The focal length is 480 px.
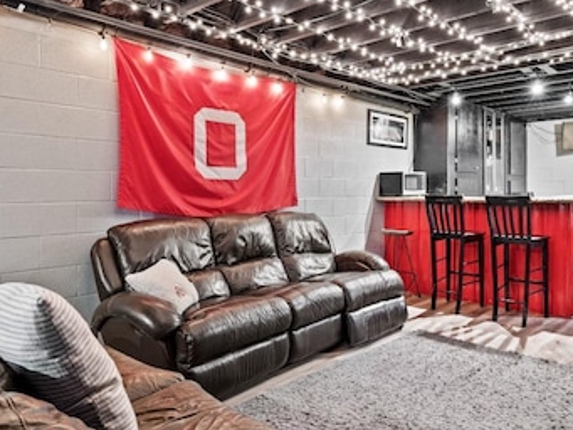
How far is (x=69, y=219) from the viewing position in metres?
3.48

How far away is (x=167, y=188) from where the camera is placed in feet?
12.8

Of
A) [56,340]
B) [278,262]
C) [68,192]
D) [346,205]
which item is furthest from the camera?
[346,205]

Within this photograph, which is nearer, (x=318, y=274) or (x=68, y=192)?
(x=68, y=192)

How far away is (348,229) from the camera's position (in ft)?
18.0

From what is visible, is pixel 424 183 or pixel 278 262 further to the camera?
pixel 424 183

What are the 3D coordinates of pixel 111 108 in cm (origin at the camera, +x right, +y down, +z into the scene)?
(-122, -76, 365)

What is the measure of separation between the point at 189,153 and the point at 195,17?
41.7 inches

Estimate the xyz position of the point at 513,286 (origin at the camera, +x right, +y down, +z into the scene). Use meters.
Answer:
(2.30, 0.72, 4.63)

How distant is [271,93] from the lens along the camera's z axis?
4575 mm

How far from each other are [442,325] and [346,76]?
2.89 m

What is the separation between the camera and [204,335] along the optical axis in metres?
2.74

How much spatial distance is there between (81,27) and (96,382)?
2.93 meters

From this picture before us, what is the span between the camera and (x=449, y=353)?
11.0ft

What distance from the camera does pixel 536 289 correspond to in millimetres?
4426

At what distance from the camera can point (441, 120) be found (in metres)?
6.19

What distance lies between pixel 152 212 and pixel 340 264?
162 centimetres

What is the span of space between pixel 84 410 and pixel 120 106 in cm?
280

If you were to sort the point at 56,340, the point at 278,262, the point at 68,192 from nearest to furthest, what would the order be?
the point at 56,340
the point at 68,192
the point at 278,262

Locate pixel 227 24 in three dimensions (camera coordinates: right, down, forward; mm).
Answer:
(-456, -1564, 4055)

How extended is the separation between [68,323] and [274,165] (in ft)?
11.4

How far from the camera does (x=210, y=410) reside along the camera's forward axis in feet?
5.62
